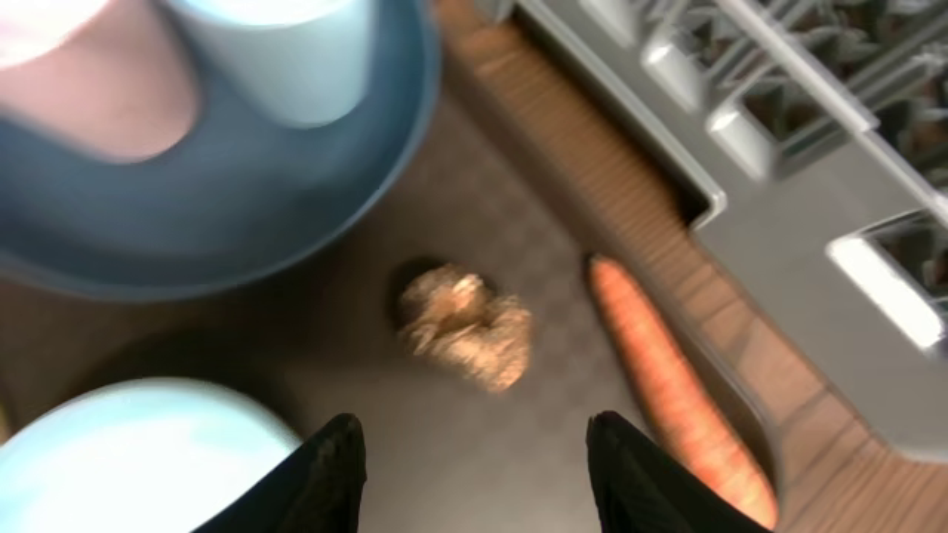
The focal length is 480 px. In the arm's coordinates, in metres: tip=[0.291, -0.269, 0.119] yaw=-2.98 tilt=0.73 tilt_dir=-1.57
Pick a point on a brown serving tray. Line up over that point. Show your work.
Brown serving tray: at (476, 452)
Where the gripper would land: (433, 415)
Error right in the image ~ 0.020 m
Error up in the image ~ -0.015 m
Image right, in the arm's axes = (cos(yaw), sin(yaw)) = (cos(-2.98), sin(-2.98)) = (-0.987, -0.161)
Image up, in the arm's axes = (-sin(yaw), cos(yaw)) = (0.161, -0.987)
Move = error right * image right + error up * image up = 0.020 * (-0.987, -0.161) + (-0.015) * (0.161, -0.987) = (-0.022, 0.012) m
Target = tip + move = (0.291, -0.269) + (-0.022, 0.012) = (0.269, -0.257) m
Length of the move = sqrt((-0.022)**2 + 0.012**2) = 0.025 m
Lined up already (within 0.02 m)? 0.025 >= 0.02, so no
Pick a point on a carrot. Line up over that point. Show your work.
Carrot: at (696, 434)
Where the gripper would land: (433, 415)
Error right in the image ~ 0.109 m
Error up in the image ~ -0.007 m
Image right, in the arm's axes = (cos(yaw), sin(yaw)) = (cos(-2.98), sin(-2.98)) = (-0.987, -0.161)
Image up, in the arm's axes = (-sin(yaw), cos(yaw)) = (0.161, -0.987)
Move = error right * image right + error up * image up = 0.109 * (-0.987, -0.161) + (-0.007) * (0.161, -0.987) = (-0.109, -0.011) m
Target = tip + move = (0.291, -0.269) + (-0.109, -0.011) = (0.182, -0.280) m
Length of the move = sqrt((-0.109)**2 + (-0.011)**2) = 0.110 m
Lined up already (within 0.02 m)? 0.110 >= 0.02, so no
